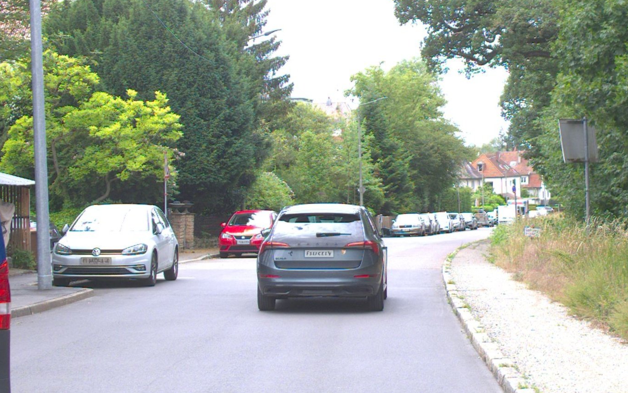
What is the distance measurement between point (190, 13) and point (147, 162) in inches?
345

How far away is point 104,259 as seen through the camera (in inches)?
1066

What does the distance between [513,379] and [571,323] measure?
5.83m

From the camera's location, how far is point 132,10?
53.4m

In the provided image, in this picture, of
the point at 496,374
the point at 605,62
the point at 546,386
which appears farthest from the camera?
the point at 605,62

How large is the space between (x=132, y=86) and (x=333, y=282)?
3188cm

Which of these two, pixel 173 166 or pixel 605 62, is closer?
pixel 605 62

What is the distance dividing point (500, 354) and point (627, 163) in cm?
2069

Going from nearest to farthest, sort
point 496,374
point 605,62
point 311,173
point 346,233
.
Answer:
1. point 496,374
2. point 346,233
3. point 605,62
4. point 311,173

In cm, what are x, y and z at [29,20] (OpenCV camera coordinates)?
(-476, -292, 2656)

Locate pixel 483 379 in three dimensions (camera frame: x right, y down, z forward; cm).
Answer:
(143, 155, 1338)

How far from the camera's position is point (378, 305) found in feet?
68.3

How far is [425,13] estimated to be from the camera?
72.0 m

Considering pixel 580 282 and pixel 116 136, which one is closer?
pixel 580 282

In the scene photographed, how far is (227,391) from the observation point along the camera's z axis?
1268 cm

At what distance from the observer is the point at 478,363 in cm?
1467

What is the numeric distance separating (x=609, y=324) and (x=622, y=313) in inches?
19.2

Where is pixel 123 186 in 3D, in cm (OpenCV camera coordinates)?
(-560, -30, 4642)

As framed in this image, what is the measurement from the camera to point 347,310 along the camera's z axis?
72.3 feet

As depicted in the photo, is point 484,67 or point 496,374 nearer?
point 496,374

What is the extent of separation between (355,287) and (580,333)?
14.6ft

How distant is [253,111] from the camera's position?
5145 centimetres

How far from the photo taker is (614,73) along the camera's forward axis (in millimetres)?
29158
